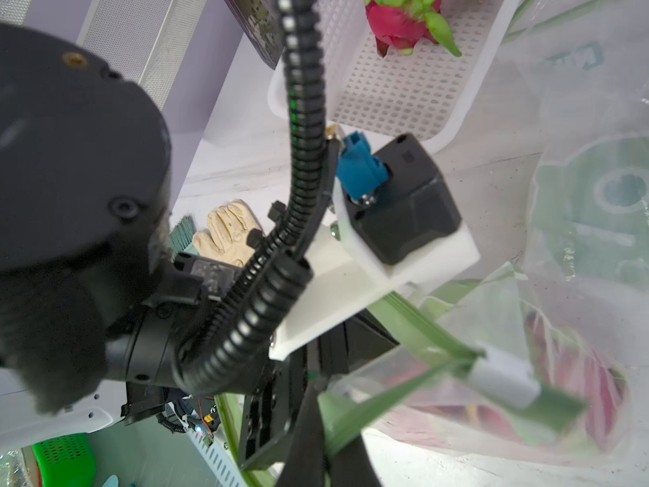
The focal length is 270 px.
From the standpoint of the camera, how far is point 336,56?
1.401 feet

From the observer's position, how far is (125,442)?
1.885 ft

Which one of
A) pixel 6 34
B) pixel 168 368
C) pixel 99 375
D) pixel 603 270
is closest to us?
pixel 6 34

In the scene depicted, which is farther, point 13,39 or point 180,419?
point 180,419

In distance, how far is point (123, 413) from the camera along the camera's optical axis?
0.363 metres

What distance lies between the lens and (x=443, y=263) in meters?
0.098

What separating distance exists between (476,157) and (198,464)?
2.063 feet

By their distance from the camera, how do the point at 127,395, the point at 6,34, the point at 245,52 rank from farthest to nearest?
the point at 245,52
the point at 127,395
the point at 6,34

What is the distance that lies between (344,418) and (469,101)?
28.1 cm

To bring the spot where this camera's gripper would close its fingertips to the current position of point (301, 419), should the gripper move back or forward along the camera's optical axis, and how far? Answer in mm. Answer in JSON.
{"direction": "back", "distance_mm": 21}

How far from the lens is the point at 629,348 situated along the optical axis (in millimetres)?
258

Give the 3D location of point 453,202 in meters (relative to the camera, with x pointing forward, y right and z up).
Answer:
(0.090, 0.043, 0.013)

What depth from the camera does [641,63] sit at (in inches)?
11.05

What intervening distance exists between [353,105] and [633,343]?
0.417 metres

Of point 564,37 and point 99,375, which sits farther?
point 564,37

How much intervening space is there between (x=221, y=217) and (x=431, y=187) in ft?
1.630

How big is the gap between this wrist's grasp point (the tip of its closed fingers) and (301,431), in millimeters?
26

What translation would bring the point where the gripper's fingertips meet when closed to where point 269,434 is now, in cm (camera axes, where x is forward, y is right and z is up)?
(2.5, -2.5, -2.9)

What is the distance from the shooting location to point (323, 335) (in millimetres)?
130

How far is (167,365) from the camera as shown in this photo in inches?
4.55

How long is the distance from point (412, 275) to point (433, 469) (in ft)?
1.085

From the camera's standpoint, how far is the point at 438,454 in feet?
1.041

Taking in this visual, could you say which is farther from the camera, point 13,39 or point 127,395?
point 127,395

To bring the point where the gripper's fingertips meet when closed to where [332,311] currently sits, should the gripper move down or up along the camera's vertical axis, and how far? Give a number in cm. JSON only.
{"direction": "up", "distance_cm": 2.3}

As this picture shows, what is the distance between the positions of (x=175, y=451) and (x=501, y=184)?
669mm

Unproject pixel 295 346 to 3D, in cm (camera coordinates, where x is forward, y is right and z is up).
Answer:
(11.8, -1.3, -4.1)

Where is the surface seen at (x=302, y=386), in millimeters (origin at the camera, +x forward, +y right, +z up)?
(114, -9, -55)
